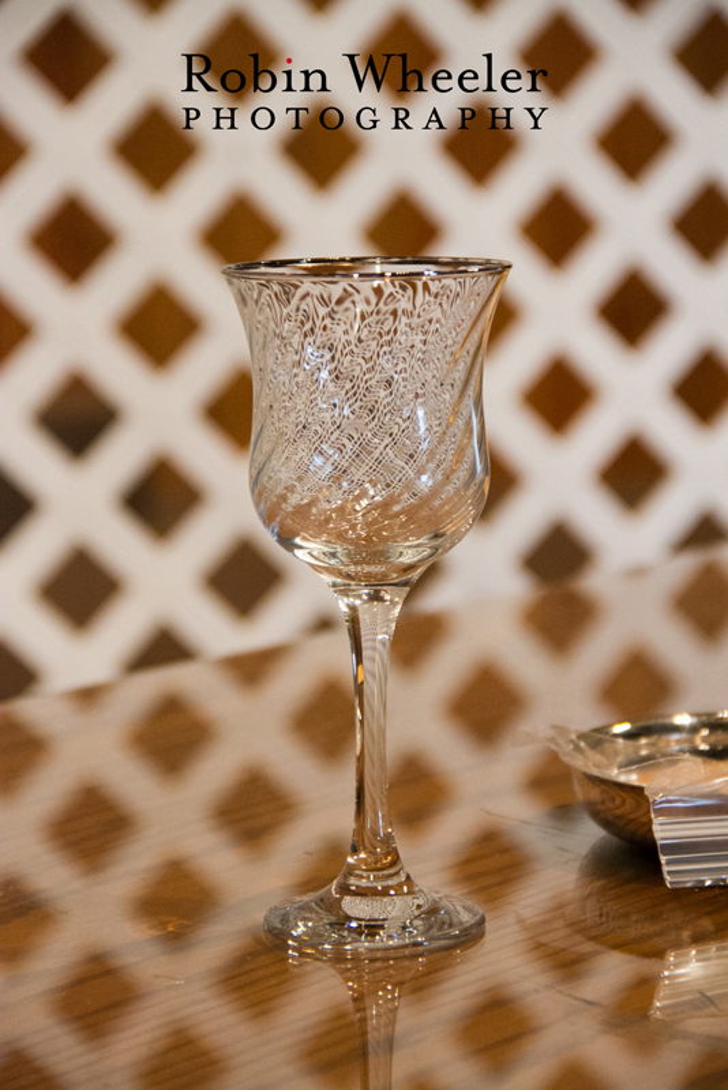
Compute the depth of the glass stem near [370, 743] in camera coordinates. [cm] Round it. 59
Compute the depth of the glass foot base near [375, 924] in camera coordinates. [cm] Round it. 57
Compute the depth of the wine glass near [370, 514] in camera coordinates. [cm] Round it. 56
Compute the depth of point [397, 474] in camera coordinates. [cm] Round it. 56
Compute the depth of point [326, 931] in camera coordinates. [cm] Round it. 57
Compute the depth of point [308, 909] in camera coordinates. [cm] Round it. 58
